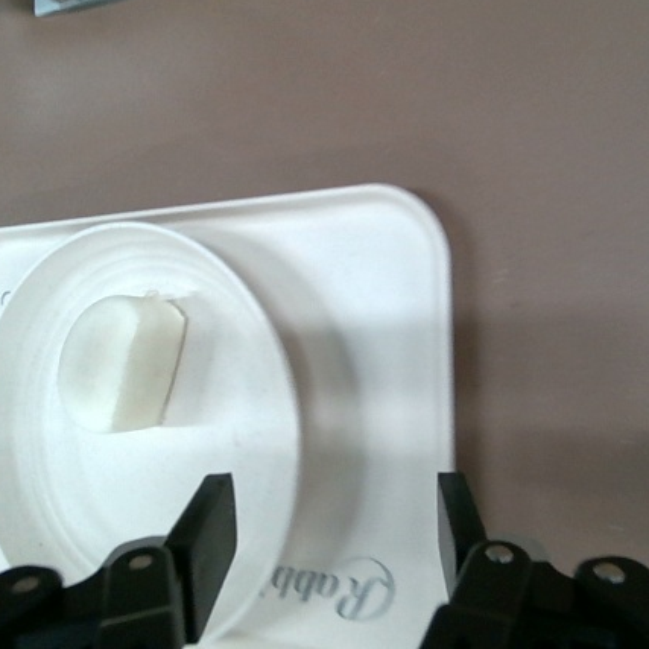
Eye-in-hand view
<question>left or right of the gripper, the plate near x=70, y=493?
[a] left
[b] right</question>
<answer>a</answer>
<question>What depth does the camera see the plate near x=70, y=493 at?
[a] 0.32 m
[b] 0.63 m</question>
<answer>a</answer>
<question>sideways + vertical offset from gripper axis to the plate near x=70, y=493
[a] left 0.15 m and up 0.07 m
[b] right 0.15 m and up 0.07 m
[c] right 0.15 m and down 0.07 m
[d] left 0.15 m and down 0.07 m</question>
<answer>d</answer>
